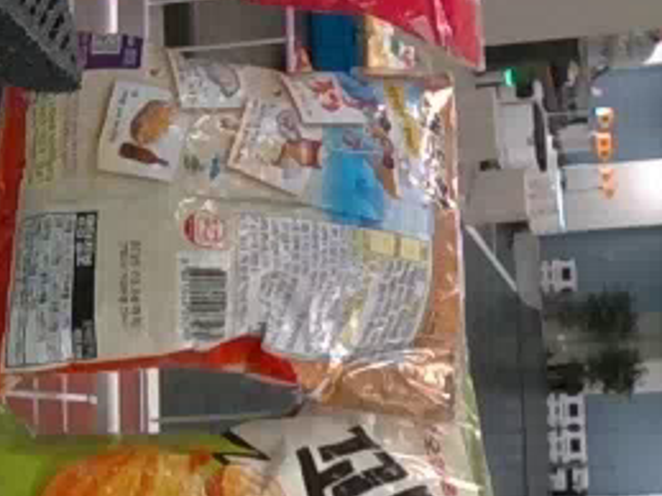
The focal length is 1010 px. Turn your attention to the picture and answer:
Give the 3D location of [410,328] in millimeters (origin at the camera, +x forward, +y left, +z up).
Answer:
(436, -35, -35)

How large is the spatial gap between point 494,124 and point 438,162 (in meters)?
6.128

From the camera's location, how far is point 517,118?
6493mm

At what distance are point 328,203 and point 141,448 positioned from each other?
0.124m

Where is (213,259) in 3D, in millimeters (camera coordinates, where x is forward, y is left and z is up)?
(403, 44, -5)

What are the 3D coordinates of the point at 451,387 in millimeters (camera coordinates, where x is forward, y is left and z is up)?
(450, -54, -63)

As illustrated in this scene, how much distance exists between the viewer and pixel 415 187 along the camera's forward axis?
445mm

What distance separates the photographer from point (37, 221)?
409mm

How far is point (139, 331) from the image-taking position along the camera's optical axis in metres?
0.396

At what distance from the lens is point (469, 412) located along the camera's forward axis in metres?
0.468

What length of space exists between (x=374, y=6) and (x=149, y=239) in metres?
0.150

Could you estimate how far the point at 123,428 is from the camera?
1.671ft

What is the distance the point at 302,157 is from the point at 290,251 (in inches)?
1.64

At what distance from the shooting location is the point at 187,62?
0.433m

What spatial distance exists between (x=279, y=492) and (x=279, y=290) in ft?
0.272

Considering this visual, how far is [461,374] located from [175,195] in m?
0.149

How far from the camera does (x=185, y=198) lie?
40.8 cm

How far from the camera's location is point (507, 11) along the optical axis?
2.064 m
